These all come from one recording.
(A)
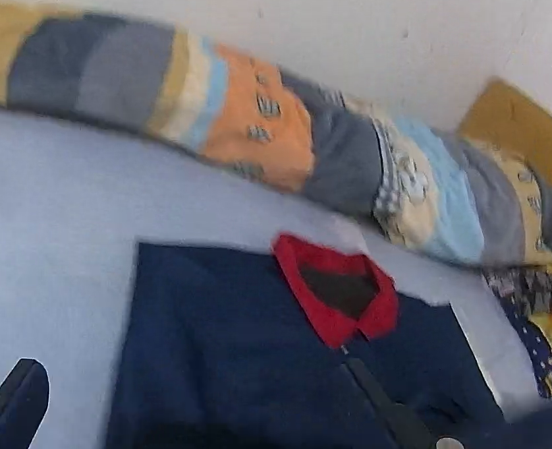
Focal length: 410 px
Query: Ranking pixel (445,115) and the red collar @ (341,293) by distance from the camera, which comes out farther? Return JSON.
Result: {"value": "pixel (445,115)"}
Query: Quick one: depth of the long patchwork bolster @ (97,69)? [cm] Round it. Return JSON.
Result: {"value_cm": 51}
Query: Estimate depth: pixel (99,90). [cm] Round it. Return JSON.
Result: {"value_cm": 51}
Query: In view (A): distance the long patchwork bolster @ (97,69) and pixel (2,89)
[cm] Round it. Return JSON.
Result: {"value_cm": 15}
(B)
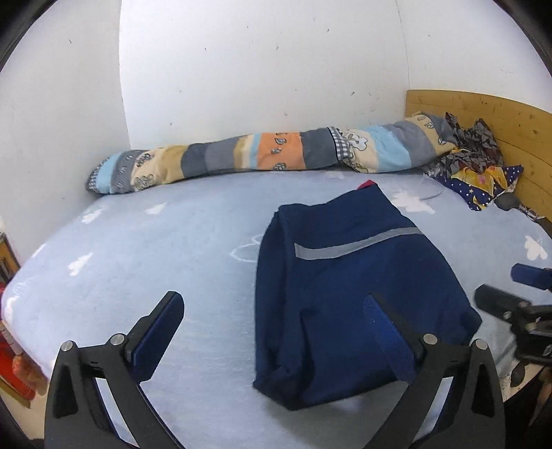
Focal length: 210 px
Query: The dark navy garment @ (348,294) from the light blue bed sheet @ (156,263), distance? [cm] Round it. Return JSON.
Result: {"value_cm": 34}
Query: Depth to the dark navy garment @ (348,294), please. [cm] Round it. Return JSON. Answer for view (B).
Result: {"value_cm": 22}
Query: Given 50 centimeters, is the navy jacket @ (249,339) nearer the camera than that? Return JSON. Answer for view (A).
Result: {"value": true}
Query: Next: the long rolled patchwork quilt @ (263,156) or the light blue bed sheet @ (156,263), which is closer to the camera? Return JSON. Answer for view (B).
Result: {"value": "light blue bed sheet"}
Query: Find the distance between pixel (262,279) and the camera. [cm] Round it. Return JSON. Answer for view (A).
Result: {"value_cm": 46}
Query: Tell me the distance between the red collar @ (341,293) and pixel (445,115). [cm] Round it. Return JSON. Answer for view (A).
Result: {"value_cm": 112}
